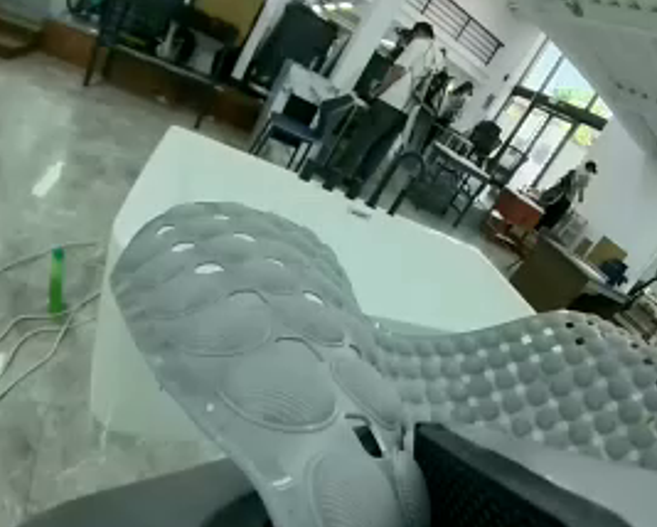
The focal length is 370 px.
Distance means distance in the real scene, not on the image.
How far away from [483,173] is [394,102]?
5.739 feet

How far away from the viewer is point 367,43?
311.6 centimetres

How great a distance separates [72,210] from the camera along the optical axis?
1484 millimetres

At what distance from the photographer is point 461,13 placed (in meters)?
4.535

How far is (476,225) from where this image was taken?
4842 mm

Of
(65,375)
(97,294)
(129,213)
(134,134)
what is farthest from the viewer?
(134,134)

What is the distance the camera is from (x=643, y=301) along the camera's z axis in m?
4.539

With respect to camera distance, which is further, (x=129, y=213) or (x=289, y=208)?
(x=289, y=208)

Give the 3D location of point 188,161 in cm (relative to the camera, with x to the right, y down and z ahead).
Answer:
(-44.5, -31.3, 113.6)

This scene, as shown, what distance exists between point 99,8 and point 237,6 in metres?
1.646

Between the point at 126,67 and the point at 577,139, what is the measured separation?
5.783 meters

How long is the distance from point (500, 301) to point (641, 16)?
3064 mm

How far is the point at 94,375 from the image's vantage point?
0.860 m

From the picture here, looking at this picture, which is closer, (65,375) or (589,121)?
(65,375)

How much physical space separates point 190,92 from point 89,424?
9.656 ft

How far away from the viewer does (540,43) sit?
4.492 metres

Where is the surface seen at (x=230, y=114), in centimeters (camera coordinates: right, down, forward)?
(-92.6, -133.8, 326.0)

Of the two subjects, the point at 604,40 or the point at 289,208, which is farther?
the point at 604,40

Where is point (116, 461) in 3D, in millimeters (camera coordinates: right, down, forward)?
(-537, 487, 839)

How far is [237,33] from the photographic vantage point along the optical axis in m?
2.647

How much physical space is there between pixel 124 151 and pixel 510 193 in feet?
14.784

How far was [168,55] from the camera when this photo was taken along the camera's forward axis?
2795mm

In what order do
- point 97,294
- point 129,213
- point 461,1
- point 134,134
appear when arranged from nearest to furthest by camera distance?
point 129,213 → point 97,294 → point 134,134 → point 461,1
